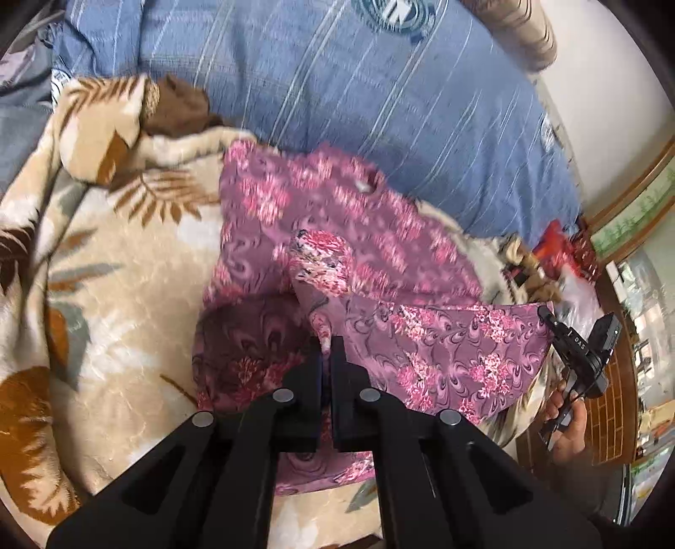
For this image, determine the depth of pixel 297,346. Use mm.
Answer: Looks like 212 mm.
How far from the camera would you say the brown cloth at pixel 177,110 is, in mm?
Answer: Close to 234 mm.
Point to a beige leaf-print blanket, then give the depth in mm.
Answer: 127,295, 163 mm
